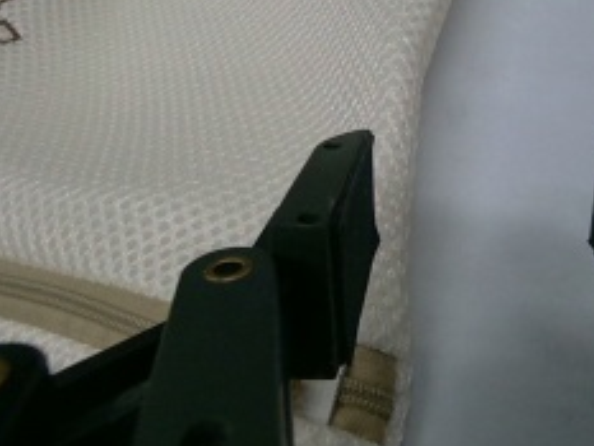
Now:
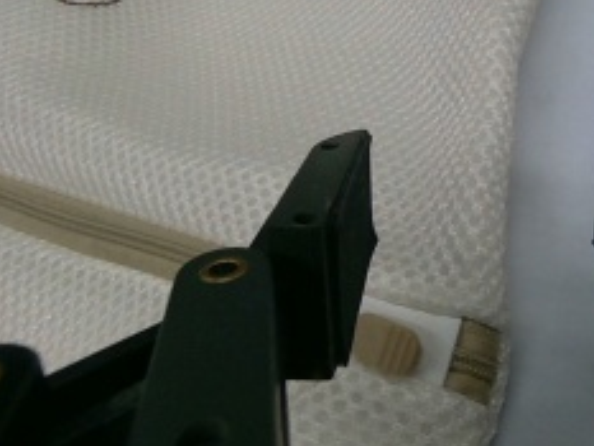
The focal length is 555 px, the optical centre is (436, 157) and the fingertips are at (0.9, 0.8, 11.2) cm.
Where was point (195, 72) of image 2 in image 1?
[92, 106]
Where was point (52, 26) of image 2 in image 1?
out of view
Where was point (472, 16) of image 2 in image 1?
[372, 29]
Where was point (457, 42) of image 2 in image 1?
[359, 56]
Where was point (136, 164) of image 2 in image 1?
[7, 200]
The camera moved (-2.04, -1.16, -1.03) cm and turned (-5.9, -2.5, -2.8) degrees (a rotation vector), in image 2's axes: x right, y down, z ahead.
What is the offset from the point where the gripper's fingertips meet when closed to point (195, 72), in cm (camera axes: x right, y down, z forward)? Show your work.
In image 1: (92, 106)
Lens distortion: small
Corrected for the turn = (92, 106) rotated by (5.9, 2.5, 2.8) degrees = (124, 34)
Shift in x = 124 - 195 = -71 px
Pixels from centre = 124 - 436 = -312 px
Depth = (focal length * move right - pixels from centre * move ahead) / shift = (555 * (-2.04) - (-312) * (-1.03)) / (-71) = (-1132.2 - 321.36) / (-71) = -1453.56 / (-71) = 20.5 cm
Right of the camera = (x - centre x) * depth / focal length = (195 - 436) * 20.5 / 555 = -8.9 cm
Down from the camera = (y - centre y) * depth / focal length = (72 - 157) * 20.5 / 555 = -3.1 cm
Offset = (right, down, depth) - fingertips = (-8.9, -3.1, 20.5) - (0.9, 0.8, 11.2) = (-9.8, -3.9, 9.3) cm
Between the fingers? no
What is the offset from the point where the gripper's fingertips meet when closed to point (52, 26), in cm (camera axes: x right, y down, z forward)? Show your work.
In image 1: out of view, so can't triangulate
Depth ≈ 20.9 cm
Right of the camera ≈ -14.6 cm
Down from the camera ≈ -5.0 cm
Offset = (right, down, depth) - fingertips = (-14.6, -5.0, 20.9) - (0.9, 0.8, 11.2) = (-15.5, -5.8, 9.7) cm
Between the fingers? no
